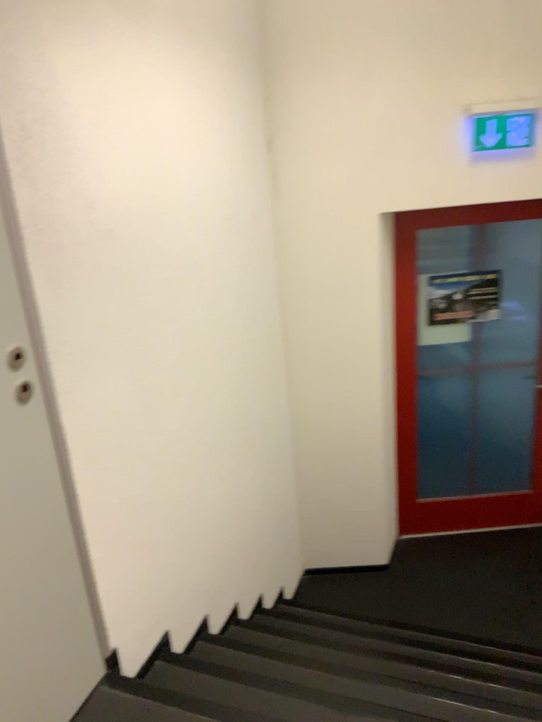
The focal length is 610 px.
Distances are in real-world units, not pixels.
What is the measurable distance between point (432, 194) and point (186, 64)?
142cm

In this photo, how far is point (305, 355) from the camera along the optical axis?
3.17m

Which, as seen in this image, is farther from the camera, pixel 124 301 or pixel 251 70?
pixel 251 70

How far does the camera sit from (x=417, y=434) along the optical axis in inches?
146

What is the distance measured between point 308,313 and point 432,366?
93cm

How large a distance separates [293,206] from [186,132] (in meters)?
1.00

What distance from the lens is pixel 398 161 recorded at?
2869 millimetres

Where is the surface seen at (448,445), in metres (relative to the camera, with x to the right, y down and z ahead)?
(1.10, 0.57, 3.74)

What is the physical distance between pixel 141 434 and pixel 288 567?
168cm

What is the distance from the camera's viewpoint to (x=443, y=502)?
12.7 ft

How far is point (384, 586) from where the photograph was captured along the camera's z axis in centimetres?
348

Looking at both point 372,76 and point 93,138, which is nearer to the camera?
point 93,138

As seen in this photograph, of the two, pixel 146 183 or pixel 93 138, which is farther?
pixel 146 183

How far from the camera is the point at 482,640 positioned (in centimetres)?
282

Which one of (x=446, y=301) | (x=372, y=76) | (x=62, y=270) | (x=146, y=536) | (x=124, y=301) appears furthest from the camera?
(x=446, y=301)

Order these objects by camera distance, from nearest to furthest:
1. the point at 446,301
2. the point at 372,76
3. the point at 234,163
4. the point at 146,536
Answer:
the point at 146,536 → the point at 234,163 → the point at 372,76 → the point at 446,301

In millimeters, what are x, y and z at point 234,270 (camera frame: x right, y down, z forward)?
(-142, -331, 2430)

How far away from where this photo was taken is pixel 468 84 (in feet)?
9.10

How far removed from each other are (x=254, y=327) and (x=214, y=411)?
50cm

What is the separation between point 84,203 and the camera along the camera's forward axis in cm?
156

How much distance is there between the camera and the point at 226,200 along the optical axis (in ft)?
7.59

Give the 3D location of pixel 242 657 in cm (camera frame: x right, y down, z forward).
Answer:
(-10, 110, 219)

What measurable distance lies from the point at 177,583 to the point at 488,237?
8.00 ft
